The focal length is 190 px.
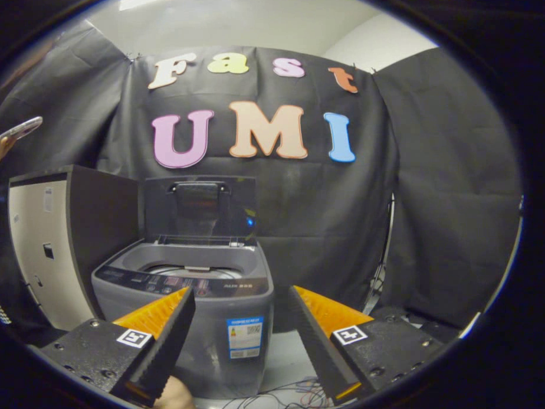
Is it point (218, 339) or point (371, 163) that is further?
point (371, 163)

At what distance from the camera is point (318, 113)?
84.6 centimetres

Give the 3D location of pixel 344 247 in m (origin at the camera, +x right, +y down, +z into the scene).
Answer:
(0.359, 0.236, 0.888)

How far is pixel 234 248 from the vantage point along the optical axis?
1.805 feet

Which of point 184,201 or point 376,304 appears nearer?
point 184,201

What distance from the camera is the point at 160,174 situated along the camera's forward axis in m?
0.734

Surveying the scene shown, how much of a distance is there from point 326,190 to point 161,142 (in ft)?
2.586

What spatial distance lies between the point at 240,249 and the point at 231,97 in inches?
30.08

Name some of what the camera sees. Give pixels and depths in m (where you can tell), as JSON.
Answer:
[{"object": "phone", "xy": [10, 134]}, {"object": "small grey top-loading washing machine", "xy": [217, 321], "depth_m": 0.277}, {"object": "tall cabinet", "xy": [58, 245]}]

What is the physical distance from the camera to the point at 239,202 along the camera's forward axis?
1.866 feet

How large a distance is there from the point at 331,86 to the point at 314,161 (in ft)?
1.949

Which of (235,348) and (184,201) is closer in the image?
(235,348)

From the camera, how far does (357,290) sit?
3.158 feet

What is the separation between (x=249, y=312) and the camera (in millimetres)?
296

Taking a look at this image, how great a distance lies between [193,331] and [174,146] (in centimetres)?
78.5

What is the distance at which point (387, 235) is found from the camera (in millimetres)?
1002

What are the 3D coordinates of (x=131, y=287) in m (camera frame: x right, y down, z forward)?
(-0.262, 0.181, 0.263)

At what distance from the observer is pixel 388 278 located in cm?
100.9
